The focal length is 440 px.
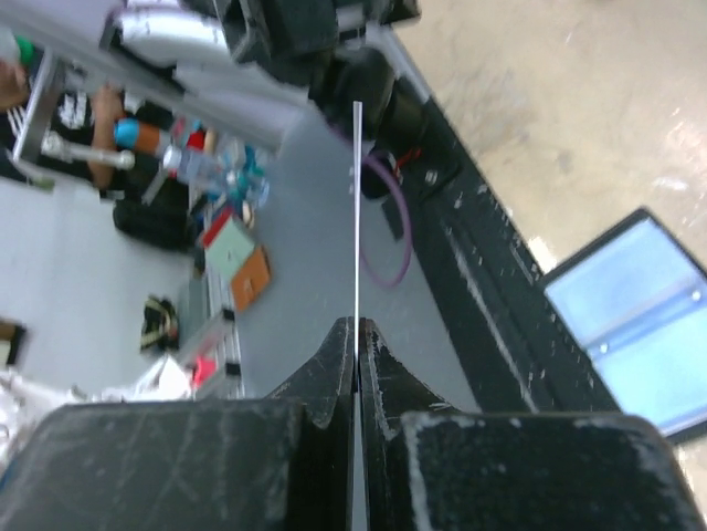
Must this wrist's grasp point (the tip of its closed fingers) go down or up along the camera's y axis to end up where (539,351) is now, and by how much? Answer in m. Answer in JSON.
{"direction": "down", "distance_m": 0.050}

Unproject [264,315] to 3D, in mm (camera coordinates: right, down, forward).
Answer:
(-161, 71, 716)

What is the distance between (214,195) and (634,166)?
30.36 inches

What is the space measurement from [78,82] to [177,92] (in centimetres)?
56.4

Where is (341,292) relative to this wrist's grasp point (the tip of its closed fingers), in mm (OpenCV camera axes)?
(-26, 9, 436)

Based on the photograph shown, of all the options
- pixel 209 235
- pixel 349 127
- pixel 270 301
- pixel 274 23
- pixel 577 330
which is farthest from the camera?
pixel 209 235

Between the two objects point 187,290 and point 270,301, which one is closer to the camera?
point 270,301

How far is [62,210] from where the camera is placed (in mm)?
2557

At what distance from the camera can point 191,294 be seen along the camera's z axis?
8.860 feet

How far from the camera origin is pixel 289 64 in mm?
355

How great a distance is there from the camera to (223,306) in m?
0.794

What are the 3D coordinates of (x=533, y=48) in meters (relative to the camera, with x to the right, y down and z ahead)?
(0.180, -0.237, 0.455)

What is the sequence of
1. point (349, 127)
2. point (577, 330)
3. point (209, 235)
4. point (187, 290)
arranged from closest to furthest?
point (577, 330) → point (349, 127) → point (209, 235) → point (187, 290)

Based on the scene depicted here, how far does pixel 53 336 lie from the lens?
2.183 meters

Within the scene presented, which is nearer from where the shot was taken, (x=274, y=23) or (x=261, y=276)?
(x=274, y=23)

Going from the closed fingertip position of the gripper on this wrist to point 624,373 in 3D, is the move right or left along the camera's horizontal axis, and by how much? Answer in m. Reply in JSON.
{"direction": "right", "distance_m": 0.198}

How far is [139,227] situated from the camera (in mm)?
2708

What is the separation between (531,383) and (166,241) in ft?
9.484

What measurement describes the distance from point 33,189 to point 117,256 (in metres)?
0.585

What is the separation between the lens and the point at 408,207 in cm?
53.2

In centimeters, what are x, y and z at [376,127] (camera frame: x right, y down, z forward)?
(1.5, -16.0, 48.2)

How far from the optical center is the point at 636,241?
336mm

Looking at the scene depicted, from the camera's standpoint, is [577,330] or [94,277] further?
[94,277]

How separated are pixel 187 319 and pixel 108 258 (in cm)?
58.8

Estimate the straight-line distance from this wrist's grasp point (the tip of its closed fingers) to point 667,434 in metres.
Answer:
0.272

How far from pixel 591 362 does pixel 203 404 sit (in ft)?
1.219

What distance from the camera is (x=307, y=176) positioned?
718 mm
